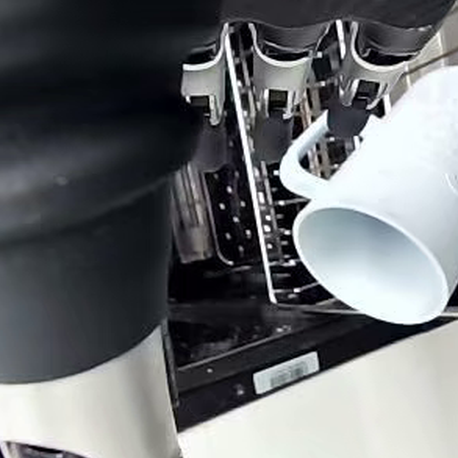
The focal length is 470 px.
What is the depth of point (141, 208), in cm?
6.2
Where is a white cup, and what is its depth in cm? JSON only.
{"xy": [444, 202], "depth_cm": 17.3}
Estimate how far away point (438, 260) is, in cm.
16.6
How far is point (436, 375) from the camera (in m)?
0.40
